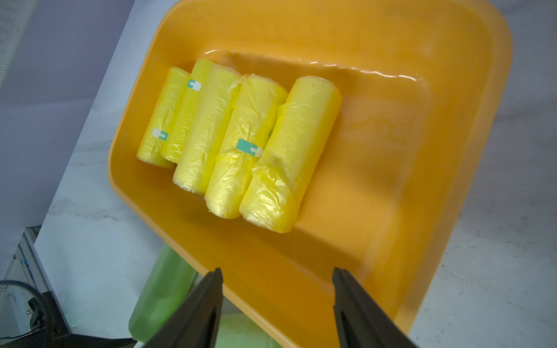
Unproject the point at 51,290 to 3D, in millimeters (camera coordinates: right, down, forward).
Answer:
(-453, 229, 395)

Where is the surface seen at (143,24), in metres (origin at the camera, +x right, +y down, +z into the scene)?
(-0.287, -0.295, 0.424)

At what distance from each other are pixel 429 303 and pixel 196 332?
184 mm

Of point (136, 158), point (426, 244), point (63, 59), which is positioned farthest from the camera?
point (63, 59)

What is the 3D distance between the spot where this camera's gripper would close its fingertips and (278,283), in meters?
0.094

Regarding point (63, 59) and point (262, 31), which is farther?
point (63, 59)

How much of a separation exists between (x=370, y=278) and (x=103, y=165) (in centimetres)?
49.7

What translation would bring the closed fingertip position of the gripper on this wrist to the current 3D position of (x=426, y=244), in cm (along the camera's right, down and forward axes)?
(8.7, -1.1, 1.7)

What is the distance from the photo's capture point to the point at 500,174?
156 millimetres

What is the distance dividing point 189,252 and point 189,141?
0.366 feet

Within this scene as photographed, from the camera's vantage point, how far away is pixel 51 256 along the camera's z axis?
41.7 cm

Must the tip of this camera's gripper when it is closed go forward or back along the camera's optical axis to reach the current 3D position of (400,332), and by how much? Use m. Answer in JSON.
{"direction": "back", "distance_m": 0.035}

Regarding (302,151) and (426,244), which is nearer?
(426,244)

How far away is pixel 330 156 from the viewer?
8.31 inches

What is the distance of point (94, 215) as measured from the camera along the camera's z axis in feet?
1.240

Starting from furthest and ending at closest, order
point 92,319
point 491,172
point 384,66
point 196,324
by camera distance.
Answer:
point 92,319 → point 384,66 → point 491,172 → point 196,324

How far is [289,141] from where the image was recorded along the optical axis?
0.594ft

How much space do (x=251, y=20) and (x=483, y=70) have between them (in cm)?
21.7

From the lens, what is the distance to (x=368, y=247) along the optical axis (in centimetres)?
18.3

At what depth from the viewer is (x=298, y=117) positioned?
18.1 centimetres

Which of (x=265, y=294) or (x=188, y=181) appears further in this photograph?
(x=188, y=181)

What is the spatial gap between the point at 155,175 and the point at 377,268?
0.961 feet

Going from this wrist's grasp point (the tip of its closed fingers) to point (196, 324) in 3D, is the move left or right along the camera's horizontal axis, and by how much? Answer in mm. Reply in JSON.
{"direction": "left", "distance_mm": 31}

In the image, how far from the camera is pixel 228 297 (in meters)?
0.152

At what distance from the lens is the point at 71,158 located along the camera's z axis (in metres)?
0.456

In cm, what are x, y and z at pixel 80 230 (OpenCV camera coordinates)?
(-38.7, 11.3, 38.8)

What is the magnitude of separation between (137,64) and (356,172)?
0.475 meters
